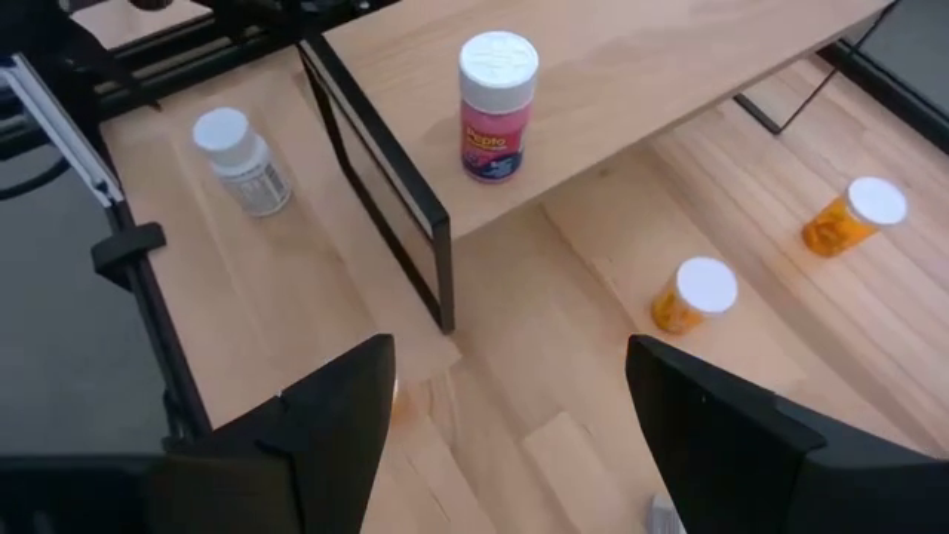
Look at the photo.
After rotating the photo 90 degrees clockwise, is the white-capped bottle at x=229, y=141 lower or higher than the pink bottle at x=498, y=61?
higher
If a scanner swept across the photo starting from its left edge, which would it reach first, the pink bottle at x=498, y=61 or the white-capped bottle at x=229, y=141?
the white-capped bottle
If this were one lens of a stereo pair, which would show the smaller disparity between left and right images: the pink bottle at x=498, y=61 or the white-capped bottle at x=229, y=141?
the white-capped bottle
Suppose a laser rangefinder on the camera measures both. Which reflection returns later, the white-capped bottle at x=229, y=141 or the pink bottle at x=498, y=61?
the white-capped bottle
